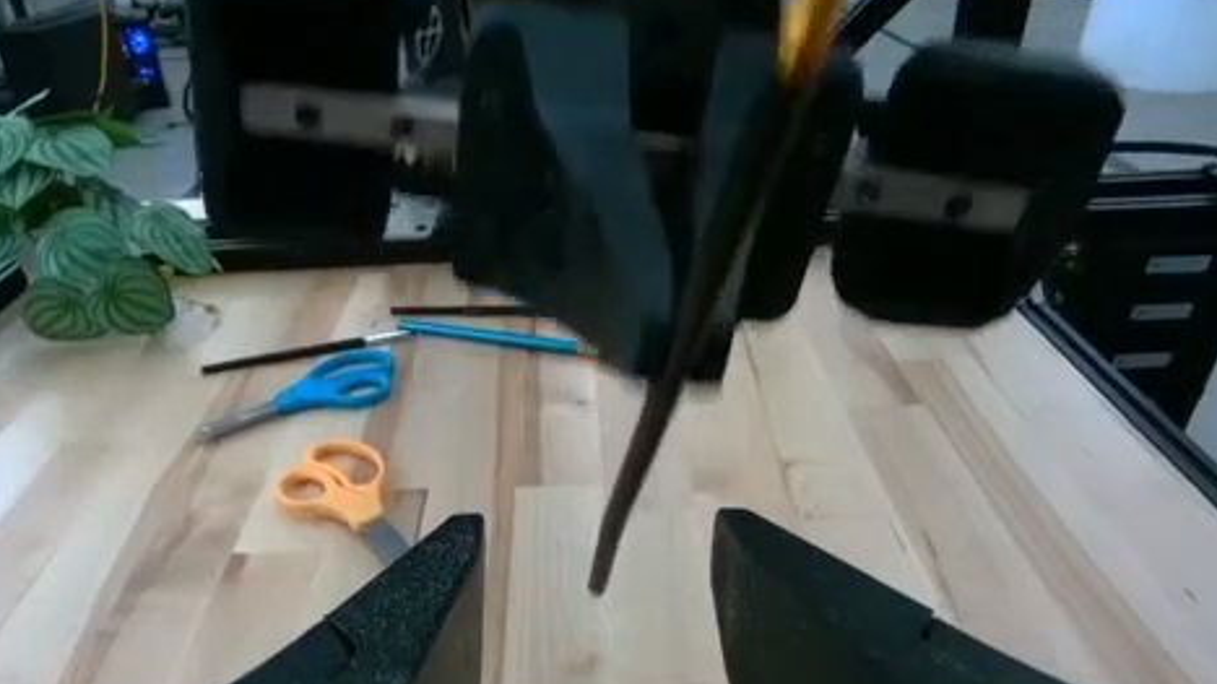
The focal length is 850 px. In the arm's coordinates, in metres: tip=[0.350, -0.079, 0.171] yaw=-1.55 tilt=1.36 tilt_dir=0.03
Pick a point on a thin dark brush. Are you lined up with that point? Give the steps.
Thin dark brush: pixel (685, 349)
Spot straight below the gripper: below the image
Offset right in the image: about 0.012 m
Offset up in the image: about 0.015 m
Image right, in the arm's axes = (cos(yaw), sin(yaw)) = (cos(-1.55), sin(-1.55)) = (0.021, -1.000)
Image up, in the arm's axes = (-sin(yaw), cos(yaw)) = (1.000, 0.021)
Move = offset right * image right + offset up * image up = 0.012 * (0.021, -1.000) + 0.015 * (1.000, 0.021) = (0.015, -0.012) m
Goal = tip + move = (0.350, -0.079) + (0.015, -0.012) = (0.365, -0.091) m
Length of the move = sqrt(0.015^2 + (-0.012)^2) = 0.019 m
Lined up (within 0.02 m)? 0.019 < 0.02, so yes
